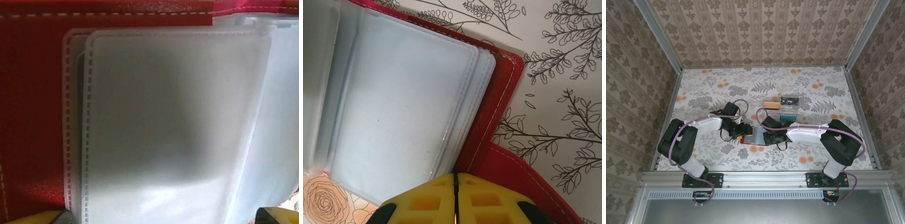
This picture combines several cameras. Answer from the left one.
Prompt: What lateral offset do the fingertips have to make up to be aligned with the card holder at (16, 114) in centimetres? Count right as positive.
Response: -3.4

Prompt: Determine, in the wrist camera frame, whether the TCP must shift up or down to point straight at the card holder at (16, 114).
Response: up

